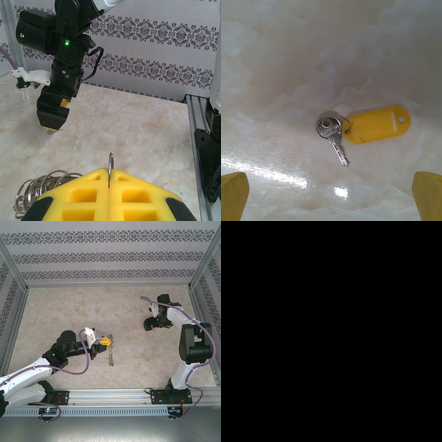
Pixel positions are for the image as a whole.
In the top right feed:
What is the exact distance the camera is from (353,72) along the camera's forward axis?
4.88 inches

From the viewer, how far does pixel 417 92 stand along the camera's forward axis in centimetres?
12.6

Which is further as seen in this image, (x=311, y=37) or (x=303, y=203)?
(x=303, y=203)

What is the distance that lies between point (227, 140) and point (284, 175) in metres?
0.05

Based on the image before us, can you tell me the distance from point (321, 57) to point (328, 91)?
0.91 inches

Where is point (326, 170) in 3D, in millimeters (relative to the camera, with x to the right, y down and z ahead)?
(-4, 46, 138)

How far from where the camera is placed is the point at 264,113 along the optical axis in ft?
0.43

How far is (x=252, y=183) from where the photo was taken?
0.14 m

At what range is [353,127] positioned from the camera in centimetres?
12.8

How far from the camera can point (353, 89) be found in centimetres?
12.6

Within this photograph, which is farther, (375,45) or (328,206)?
(328,206)

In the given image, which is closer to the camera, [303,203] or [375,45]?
[375,45]

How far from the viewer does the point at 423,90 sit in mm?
125

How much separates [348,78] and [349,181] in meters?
0.08

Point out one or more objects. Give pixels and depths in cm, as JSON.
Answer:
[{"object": "oblong yellow plastic tag", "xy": [378, 124], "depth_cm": 12.7}, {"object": "silver key", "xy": [332, 133], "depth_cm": 13.1}]

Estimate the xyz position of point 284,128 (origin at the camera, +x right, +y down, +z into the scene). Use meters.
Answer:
(-0.034, 0.013, 0.132)

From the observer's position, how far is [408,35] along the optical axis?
119 millimetres

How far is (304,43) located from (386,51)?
0.179 ft
